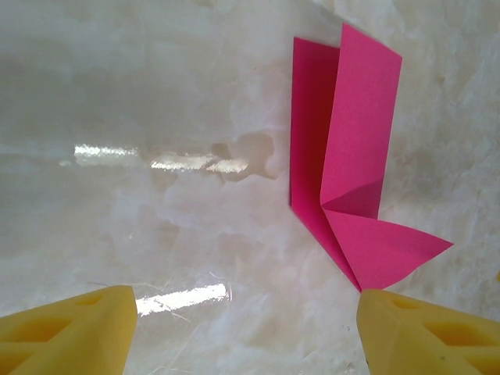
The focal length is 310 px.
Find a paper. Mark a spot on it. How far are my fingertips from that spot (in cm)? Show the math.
Where the fingertips would meet: pixel (247, 302), depth ≈ 9.4 cm
Paper: pixel (344, 86), depth ≈ 19.1 cm
Forward = object depth - fingertip depth = 19.1 - 9.4 = 9.7 cm
Right of the fingertips ≈ 6.2 cm
Down from the fingertips ≈ -9.9 cm
Distance = √(forward² + right² + down²) = √(9.7² + 6.2² + (-9.9)²) = 15.2 cm
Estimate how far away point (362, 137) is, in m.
0.21
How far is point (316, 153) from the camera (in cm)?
19.9
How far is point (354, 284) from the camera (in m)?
0.24
